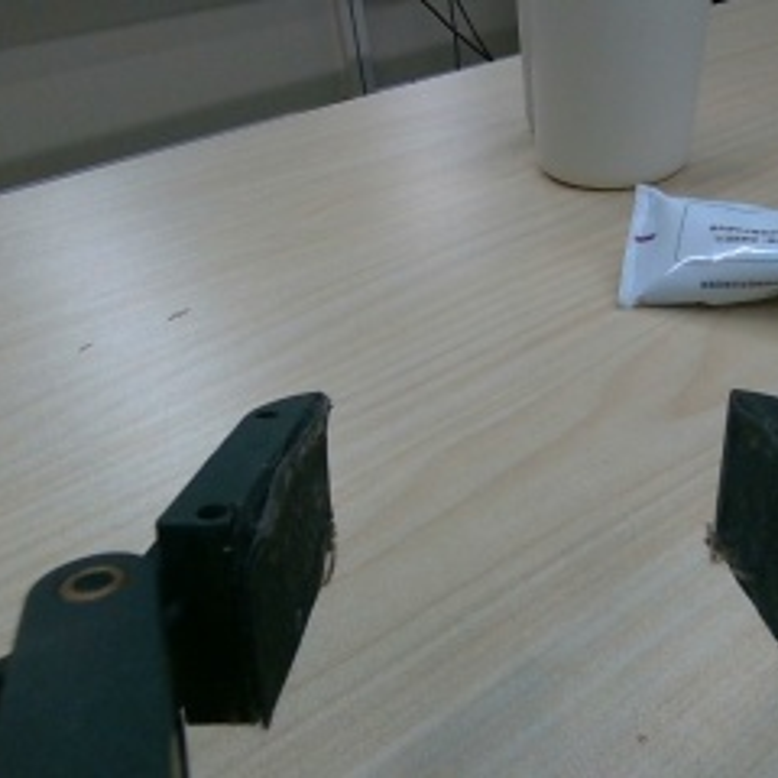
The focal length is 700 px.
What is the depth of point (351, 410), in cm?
20.1
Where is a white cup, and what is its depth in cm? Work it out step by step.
Position in the image: (611, 50)
Opposite edges: (526, 94), (695, 94)
Size in the image = 695 − 526 = 169 px
Real size ≈ 7.0 cm
Depth = focal length × real size ÷ size in the image = 700 × 7.0 ÷ 169 = 29.0 cm
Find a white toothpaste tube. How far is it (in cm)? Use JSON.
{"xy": [714, 251], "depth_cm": 21.8}
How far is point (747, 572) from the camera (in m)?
0.094
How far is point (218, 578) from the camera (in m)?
0.069
